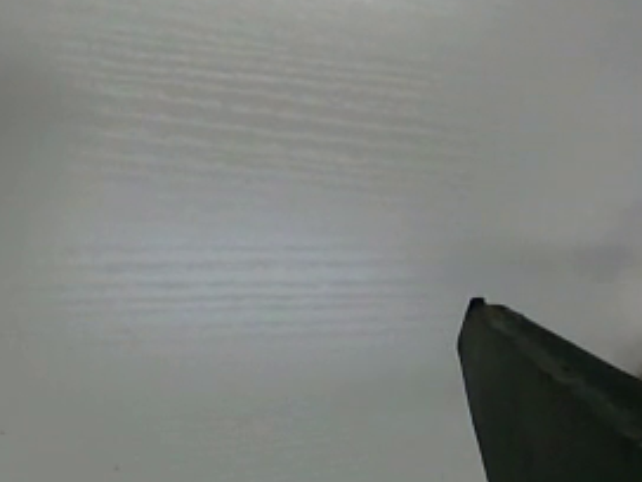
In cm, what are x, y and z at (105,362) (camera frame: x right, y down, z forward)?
(-6.4, 3.6, 27.1)

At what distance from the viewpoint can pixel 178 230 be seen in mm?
265

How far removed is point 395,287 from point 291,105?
78 mm

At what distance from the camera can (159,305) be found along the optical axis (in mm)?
272

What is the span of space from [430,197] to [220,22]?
9.5cm

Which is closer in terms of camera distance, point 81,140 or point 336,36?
point 81,140

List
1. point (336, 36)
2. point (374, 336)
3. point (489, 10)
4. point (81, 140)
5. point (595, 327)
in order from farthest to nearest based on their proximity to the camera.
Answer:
point (595, 327)
point (374, 336)
point (489, 10)
point (336, 36)
point (81, 140)

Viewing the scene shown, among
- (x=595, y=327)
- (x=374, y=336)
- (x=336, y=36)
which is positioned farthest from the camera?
(x=595, y=327)

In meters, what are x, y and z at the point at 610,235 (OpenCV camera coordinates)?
(0.104, -0.002, 0.347)

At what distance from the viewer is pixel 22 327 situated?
0.254m

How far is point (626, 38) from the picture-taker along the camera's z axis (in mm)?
314

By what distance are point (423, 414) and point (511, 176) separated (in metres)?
0.092

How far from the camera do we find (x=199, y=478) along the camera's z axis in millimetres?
305

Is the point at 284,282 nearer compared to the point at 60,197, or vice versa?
the point at 60,197

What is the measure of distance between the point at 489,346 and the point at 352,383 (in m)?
0.182

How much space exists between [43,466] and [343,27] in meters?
0.158

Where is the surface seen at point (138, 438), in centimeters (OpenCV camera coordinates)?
(-5.8, 6.2, 28.7)

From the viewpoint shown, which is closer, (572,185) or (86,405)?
(86,405)

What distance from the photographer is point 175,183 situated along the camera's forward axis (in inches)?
10.17

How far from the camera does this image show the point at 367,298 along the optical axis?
0.307 m

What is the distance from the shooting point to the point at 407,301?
12.42 inches

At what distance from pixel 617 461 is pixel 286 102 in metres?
0.183

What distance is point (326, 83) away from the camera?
0.880 feet
